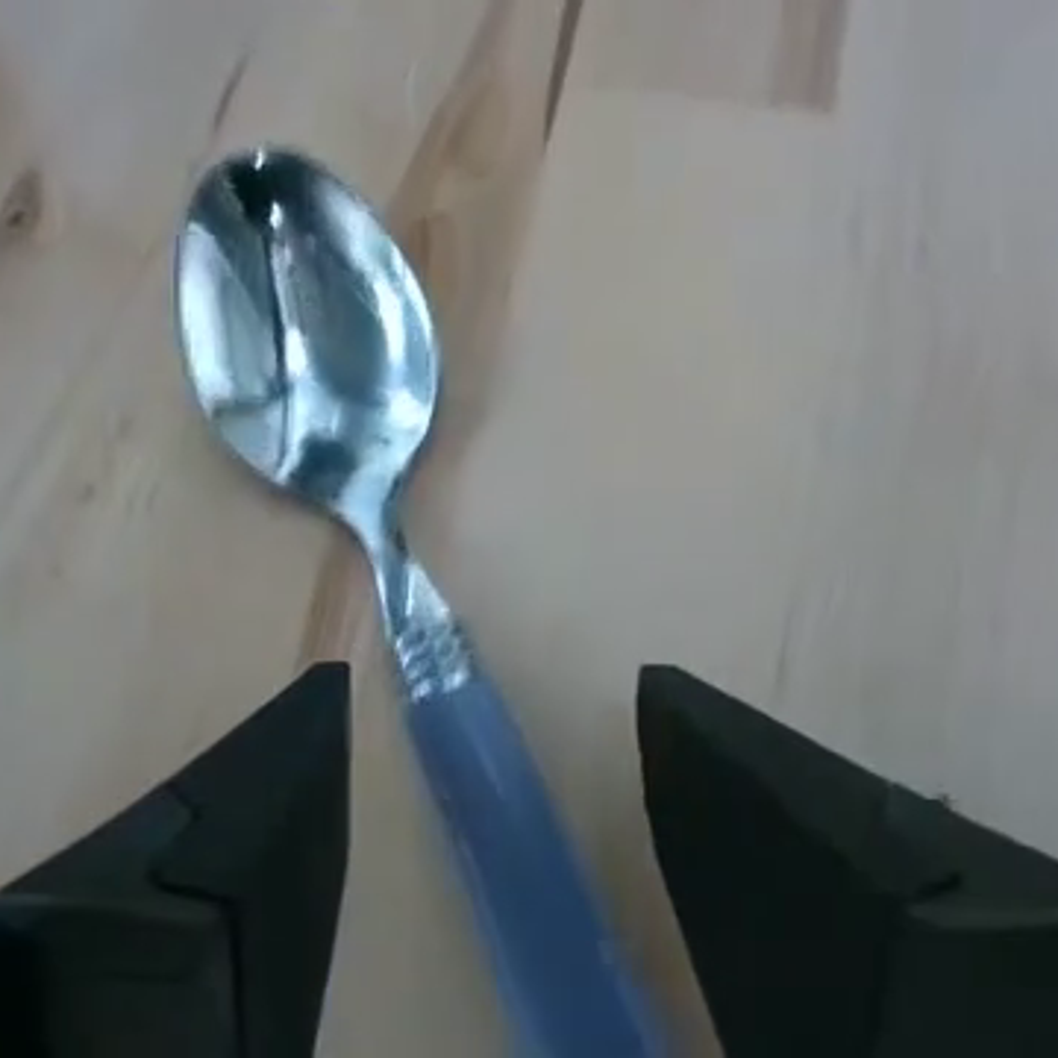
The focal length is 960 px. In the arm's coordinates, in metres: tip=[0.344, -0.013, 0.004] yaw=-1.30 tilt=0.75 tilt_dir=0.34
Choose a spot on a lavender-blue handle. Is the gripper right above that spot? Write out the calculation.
Lavender-blue handle: pixel (462, 739)
Where the gripper would land: (498, 718)
Offset right in the picture ≈ -0.005 m
Offset up in the picture ≈ -0.002 m
Picture right, in the arm's axes = (cos(yaw), sin(yaw)) = (cos(-1.30), sin(-1.30)) = (0.267, -0.964)
Picture up, in the arm's axes = (-sin(yaw), cos(yaw)) = (0.964, 0.267)
Move = offset right · picture right + offset up · picture up = -0.005 · (0.267, -0.964) + (-0.002) · (0.964, 0.267) = (-0.003, 0.004) m
Target = tip + move = (0.344, -0.013) + (-0.003, 0.004) = (0.341, -0.009) m
Distance to move = √((-0.003)² + 0.004²) = 0.005 m
Lined up (within 0.02 m)? 0.005 < 0.02, so yes
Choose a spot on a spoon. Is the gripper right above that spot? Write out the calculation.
Spoon: pixel (307, 327)
Where the gripper would land: (498, 718)
Offset right in the picture ≈ -0.025 m
Offset up in the picture ≈ 0.054 m
Picture right, in the arm's axes = (cos(yaw), sin(yaw)) = (cos(-1.30), sin(-1.30)) = (0.267, -0.964)
Picture up, in the arm's axes = (-sin(yaw), cos(yaw)) = (0.964, 0.267)
Move = offset right · picture right + offset up · picture up = -0.025 · (0.267, -0.964) + 0.054 · (0.964, 0.267) = (0.045, 0.039) m
Target = tip + move = (0.344, -0.013) + (0.045, 0.039) = (0.389, 0.026) m
Distance to move = √(0.045² + 0.039²) = 0.060 m
Lined up (within 0.02 m)? 0.060 ≥ 0.02, so no
